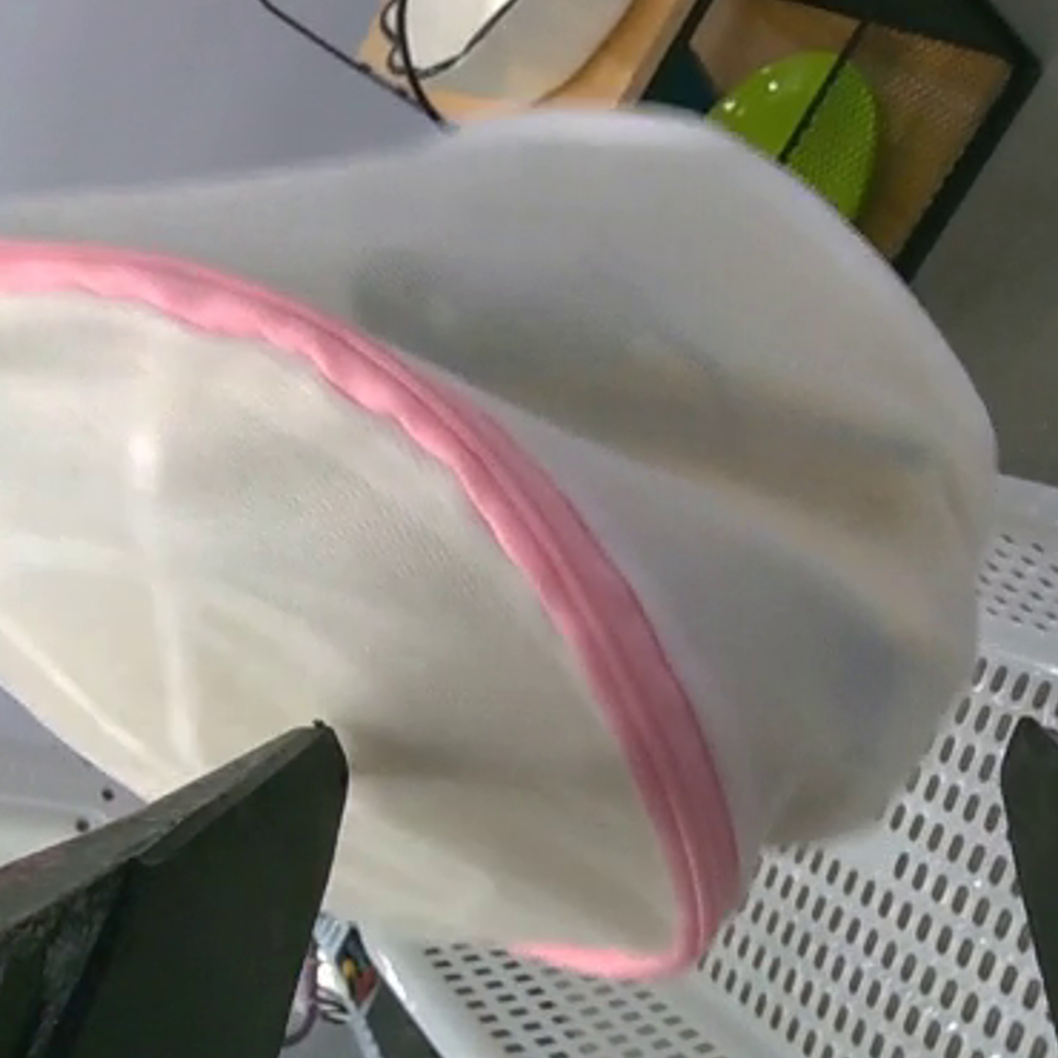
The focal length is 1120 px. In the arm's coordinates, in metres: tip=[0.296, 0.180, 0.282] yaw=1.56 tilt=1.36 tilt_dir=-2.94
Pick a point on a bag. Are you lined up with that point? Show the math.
Bag: at (410, 516)
Going straight down, the gripper lands at: (672, 750)
Error right in the picture ≈ -0.005 m
Error up in the picture ≈ 0.021 m
Picture right, in the arm's axes = (cos(yaw), sin(yaw)) = (cos(1.56), sin(1.56)) = (0.011, 1.000)
Picture up, in the arm's axes = (-sin(yaw), cos(yaw)) = (-1.000, 0.011)
Move = error right · picture right + error up · picture up = -0.005 · (0.011, 1.000) + 0.021 · (-1.000, 0.011) = (-0.021, -0.005) m
New position = tip + move = (0.296, 0.180) + (-0.021, -0.005) = (0.275, 0.175) m
Length of the move = √((-0.021)² + (-0.005)²) = 0.022 m
Lined up (within 0.02 m)? 0.022 ≥ 0.02, so no
